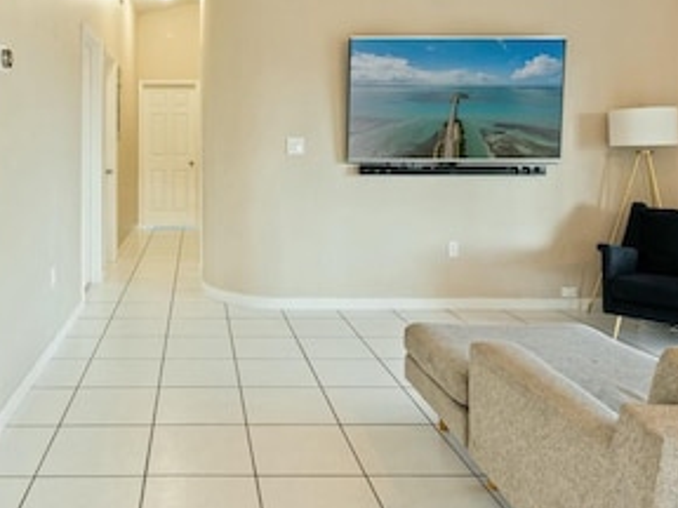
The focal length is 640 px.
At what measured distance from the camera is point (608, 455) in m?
1.72

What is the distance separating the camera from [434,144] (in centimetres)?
489

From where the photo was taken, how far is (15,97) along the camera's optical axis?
276cm

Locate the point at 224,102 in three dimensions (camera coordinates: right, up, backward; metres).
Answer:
(-0.91, 1.21, -4.89)

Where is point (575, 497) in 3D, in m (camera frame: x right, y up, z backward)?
(0.58, -0.60, -1.87)

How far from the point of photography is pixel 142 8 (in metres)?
8.10

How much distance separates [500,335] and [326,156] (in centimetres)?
231

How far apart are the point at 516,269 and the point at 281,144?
2.03 metres

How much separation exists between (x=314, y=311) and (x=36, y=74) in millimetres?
2680

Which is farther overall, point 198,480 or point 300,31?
point 300,31

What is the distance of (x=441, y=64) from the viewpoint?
4777 millimetres

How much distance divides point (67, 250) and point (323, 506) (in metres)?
2.55

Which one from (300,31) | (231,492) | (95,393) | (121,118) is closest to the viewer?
(231,492)

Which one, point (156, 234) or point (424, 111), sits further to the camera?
point (156, 234)

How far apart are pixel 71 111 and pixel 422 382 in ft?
9.39

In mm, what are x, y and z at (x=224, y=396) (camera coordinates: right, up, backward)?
(-588, -690, -3274)

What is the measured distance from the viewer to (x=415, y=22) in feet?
15.8

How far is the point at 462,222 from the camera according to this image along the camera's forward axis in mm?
5123

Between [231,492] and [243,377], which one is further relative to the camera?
[243,377]

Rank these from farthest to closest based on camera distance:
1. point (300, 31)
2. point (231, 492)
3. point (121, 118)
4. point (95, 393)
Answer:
point (121, 118)
point (300, 31)
point (95, 393)
point (231, 492)

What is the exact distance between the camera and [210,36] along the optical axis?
4.98 metres

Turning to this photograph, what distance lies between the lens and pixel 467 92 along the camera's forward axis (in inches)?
191

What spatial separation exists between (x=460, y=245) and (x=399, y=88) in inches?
51.0
